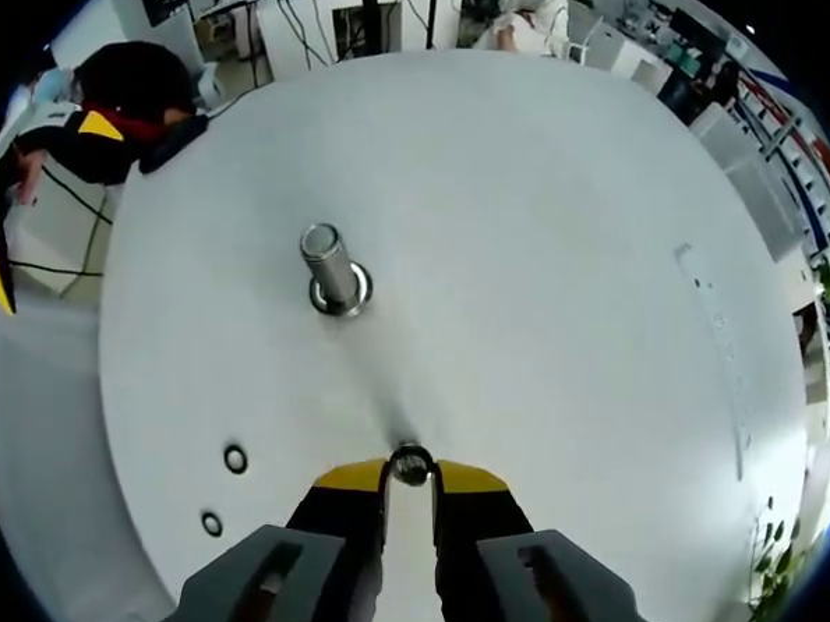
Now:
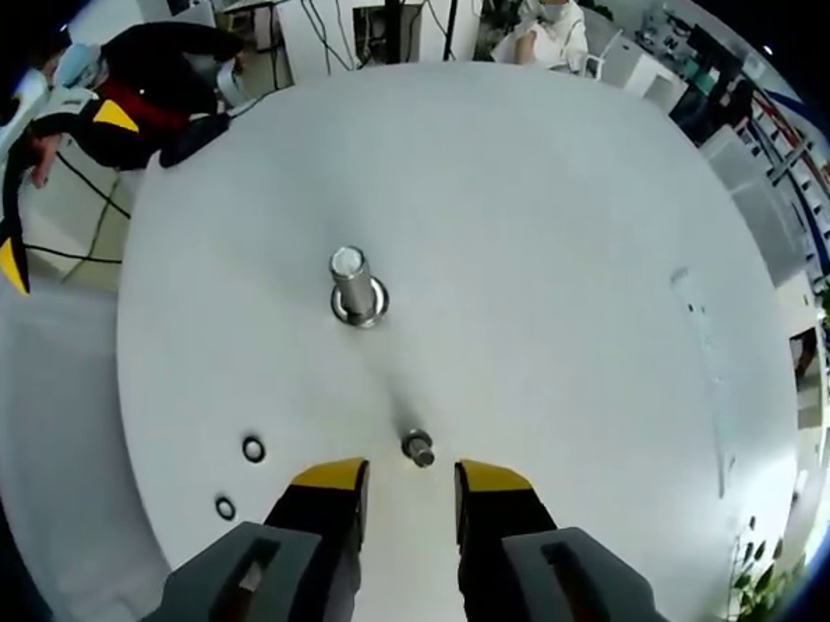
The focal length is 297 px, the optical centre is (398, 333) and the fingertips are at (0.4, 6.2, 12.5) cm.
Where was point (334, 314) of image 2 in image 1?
[313, 306]
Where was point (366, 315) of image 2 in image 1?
[348, 304]
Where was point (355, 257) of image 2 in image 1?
[327, 234]
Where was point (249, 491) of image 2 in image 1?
[233, 506]
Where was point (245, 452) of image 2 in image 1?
[227, 463]
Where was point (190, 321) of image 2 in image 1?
[170, 327]
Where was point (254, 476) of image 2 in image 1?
[238, 488]
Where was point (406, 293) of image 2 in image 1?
[392, 284]
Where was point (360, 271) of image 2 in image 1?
[333, 249]
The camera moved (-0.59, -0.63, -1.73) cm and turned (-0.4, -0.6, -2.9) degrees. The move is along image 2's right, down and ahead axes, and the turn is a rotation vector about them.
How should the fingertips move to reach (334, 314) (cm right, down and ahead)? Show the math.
Same point in image 1: (313, 306)
Lens distortion: small
Without the rotation = (313, 306) rotated by (0.4, 0.6, 2.9) degrees = (318, 300)
Parallax in x = 318 - 334 = -16 px
Pixels from centre = 318 - 398 = -80 px
Depth = (focal length · move right - pixels from centre · move ahead) / parallax = (297 · (-0.59) - (-80) · (-1.73)) / (-16) = (-175.23 - 138.4) / (-16) = -313.63 / (-16) = 19.6 cm
Right of the camera = (x - centre x) · depth / focal length = (334 - 398) · 19.6 / 297 = -4.2 cm
Down from the camera = (y - centre y) · depth / focal length = (314 - 333) · 19.6 / 297 = -1.3 cm
From the fingertips = (right, down, depth) - fingertips = (-4.2, -1.3, 19.6) - (0.4, 6.2, 12.5) = (-4.6, -7.5, 7.1) cm
Between the fingers? no
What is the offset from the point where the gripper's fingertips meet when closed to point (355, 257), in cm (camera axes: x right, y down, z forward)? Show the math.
Same point in image 1: (327, 234)
Lens distortion: too large to triangulate
Depth ≈ 13.8 cm
Right of the camera ≈ -2.1 cm
Down from the camera ≈ -3.7 cm
From the fingertips = (right, down, depth) - fingertips = (-2.1, -3.7, 13.8) - (0.4, 6.2, 12.5) = (-2.5, -9.9, 1.3) cm
Between the fingers? no
